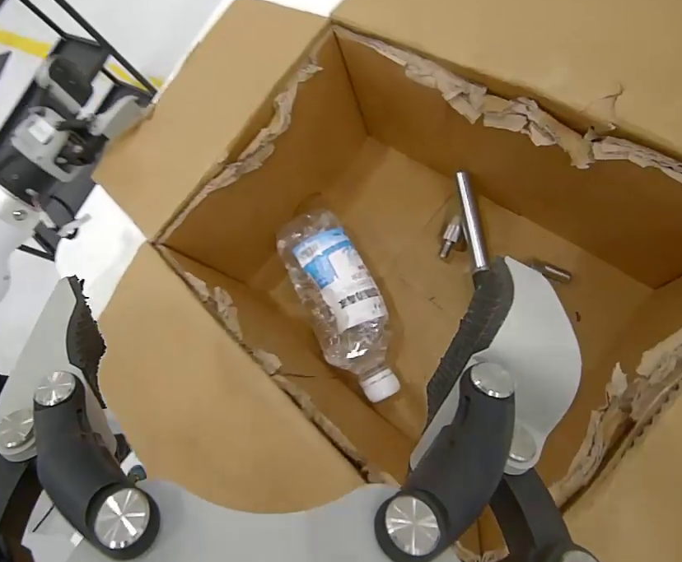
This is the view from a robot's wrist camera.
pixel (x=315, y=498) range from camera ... 224 millimeters
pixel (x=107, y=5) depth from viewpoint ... 1883 millimeters
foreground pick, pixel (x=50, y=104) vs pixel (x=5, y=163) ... pixel (x=5, y=163)
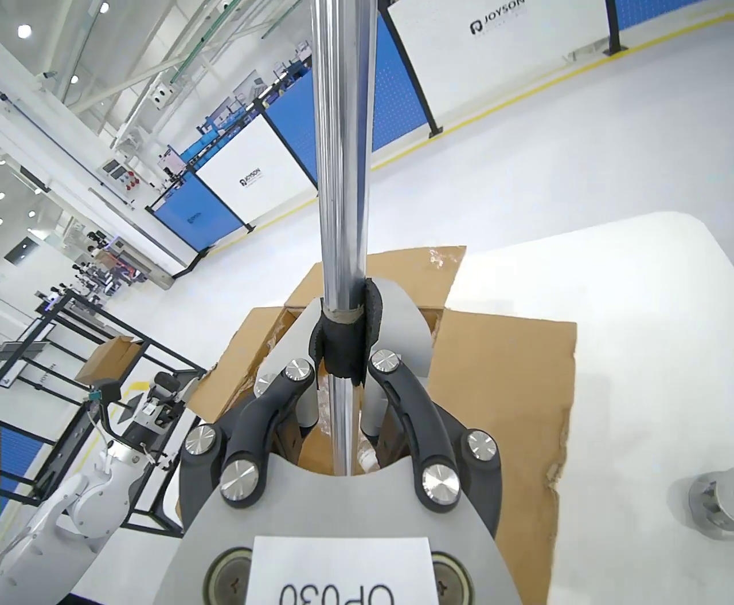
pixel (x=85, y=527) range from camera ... 370 millimeters
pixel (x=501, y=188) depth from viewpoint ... 1670 millimeters
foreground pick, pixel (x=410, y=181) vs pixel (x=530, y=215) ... pixel (x=530, y=215)
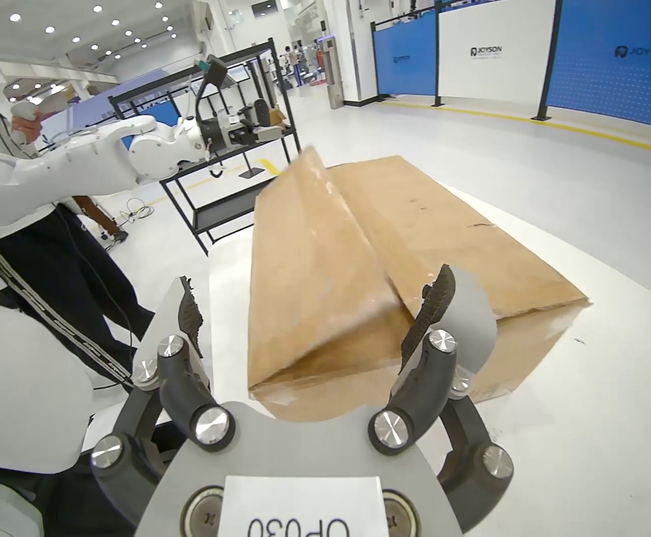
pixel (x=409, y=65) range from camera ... 3446 millimeters
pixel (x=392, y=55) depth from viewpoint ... 3626 millimeters
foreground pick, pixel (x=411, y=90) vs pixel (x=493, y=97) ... pixel (x=493, y=97)
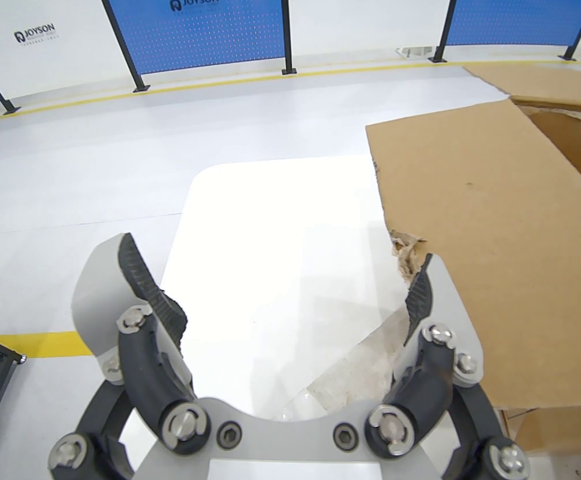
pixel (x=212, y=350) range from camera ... 271 millimeters
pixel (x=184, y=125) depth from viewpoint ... 2055 millimeters
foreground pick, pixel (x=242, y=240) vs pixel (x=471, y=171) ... pixel (x=471, y=171)
